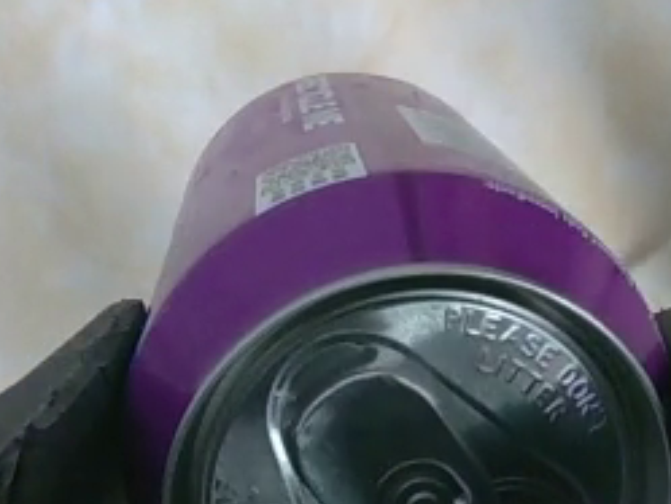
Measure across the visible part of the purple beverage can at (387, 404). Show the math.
Physical size ≈ 5.7 cm
Opposite edges: (130, 404), (658, 404)
Size in pixels = 658 - 130 = 528 px
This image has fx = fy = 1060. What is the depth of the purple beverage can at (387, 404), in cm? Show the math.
Distance = focal length · physical size / size in pixels = 1060 · 5.7 / 528 = 11.4 cm
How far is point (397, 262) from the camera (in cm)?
10.4
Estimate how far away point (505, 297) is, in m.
0.106
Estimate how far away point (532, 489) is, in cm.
10.9
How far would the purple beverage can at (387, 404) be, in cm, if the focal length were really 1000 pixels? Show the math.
Distance = focal length · physical size / size in pixels = 1000 · 5.7 / 528 = 10.8 cm
